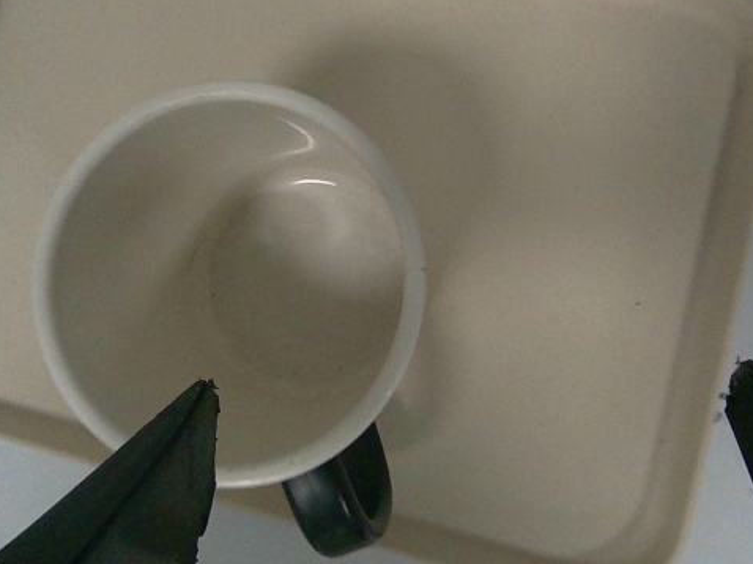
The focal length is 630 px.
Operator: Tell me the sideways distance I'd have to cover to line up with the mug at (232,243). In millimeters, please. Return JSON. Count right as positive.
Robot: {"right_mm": -69}
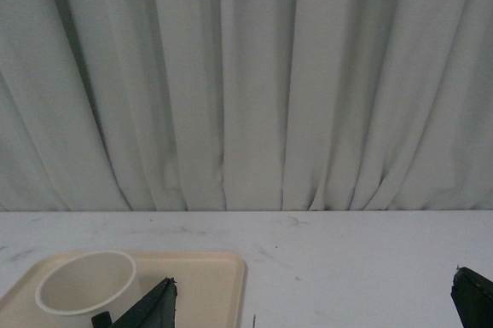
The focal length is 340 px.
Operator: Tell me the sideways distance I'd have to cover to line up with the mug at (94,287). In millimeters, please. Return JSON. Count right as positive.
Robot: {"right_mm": -224}
